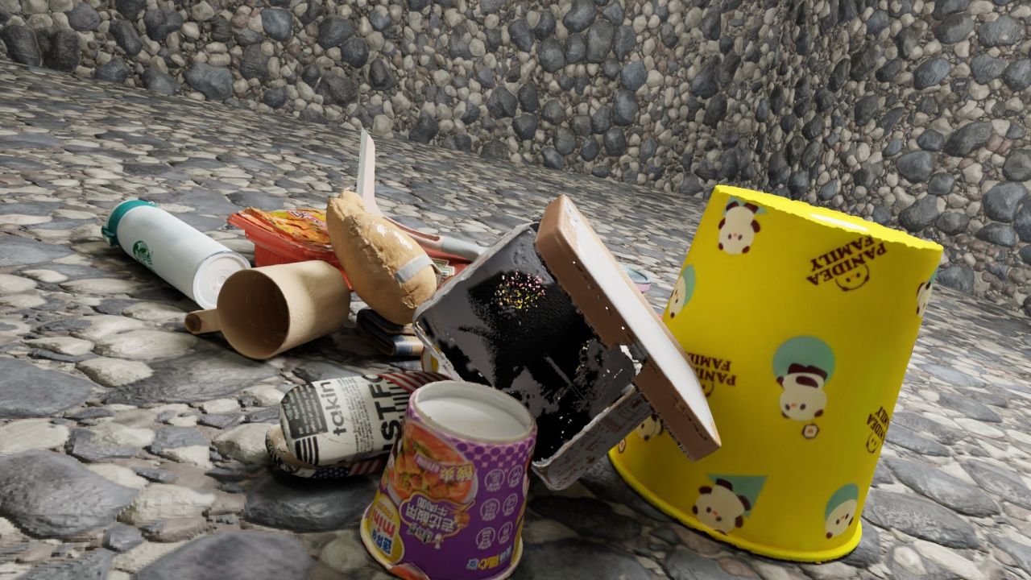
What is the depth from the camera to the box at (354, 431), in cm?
56.5
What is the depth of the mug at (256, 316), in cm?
72.7
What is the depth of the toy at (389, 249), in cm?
78.7
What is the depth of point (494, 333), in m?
0.62
